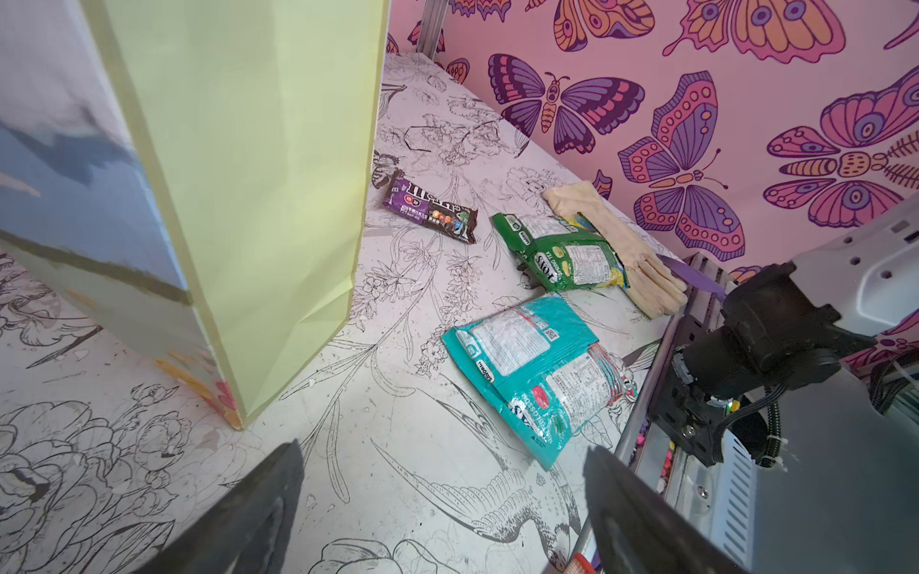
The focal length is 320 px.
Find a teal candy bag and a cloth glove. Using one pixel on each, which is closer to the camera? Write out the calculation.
Teal candy bag: at (531, 355), depth ≈ 29.4 cm
Cloth glove: at (655, 292), depth ≈ 45.8 cm
Depths: 29.4 < 45.8
Closer to the camera: teal candy bag
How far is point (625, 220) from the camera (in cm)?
58.2
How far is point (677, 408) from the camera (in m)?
0.34
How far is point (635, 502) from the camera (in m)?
0.07
